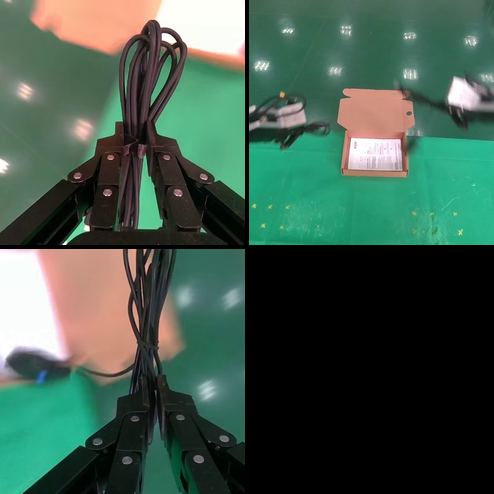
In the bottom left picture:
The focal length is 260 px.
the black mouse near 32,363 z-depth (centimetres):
45.6
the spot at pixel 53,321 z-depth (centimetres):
49.1
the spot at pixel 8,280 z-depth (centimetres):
45.7
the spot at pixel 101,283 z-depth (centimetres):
49.8
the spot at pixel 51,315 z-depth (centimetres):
49.0
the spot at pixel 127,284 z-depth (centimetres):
52.3
